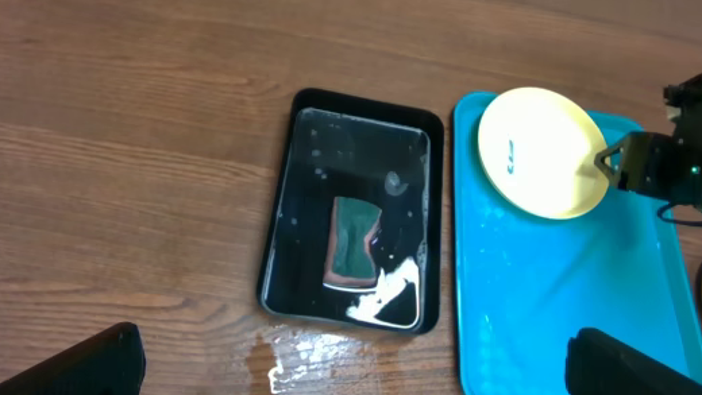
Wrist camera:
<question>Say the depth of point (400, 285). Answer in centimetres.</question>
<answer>The camera is 48 centimetres from point (400, 285).</answer>
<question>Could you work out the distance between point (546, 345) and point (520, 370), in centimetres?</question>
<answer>Roughly 4 centimetres.</answer>
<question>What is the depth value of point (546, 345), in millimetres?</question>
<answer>486 millimetres or so.</answer>
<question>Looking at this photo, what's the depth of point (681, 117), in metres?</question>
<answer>It's about 0.45 metres away.</answer>
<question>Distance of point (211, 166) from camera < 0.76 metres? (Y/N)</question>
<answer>Y</answer>
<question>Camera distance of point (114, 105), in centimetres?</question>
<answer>It's roughly 51 centimetres from the lens.</answer>
